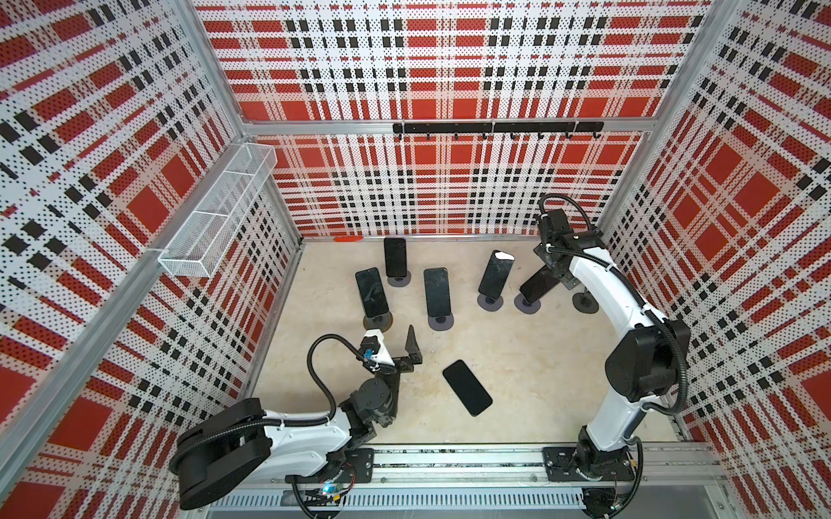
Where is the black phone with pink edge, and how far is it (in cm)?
(497, 270), 97.0 cm
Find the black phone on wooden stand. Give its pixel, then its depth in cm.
(370, 283), 91.8 cm
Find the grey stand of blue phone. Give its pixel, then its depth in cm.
(523, 305), 103.4 cm
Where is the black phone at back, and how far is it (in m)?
(395, 249), 1.011 m
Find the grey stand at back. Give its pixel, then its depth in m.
(398, 281), 1.105 m
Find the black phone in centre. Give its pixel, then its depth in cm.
(437, 295), 93.8 cm
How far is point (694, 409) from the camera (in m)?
0.822
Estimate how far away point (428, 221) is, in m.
1.240
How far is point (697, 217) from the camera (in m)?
0.801
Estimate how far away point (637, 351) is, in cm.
46.4
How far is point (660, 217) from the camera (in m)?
0.932
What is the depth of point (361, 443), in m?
0.628
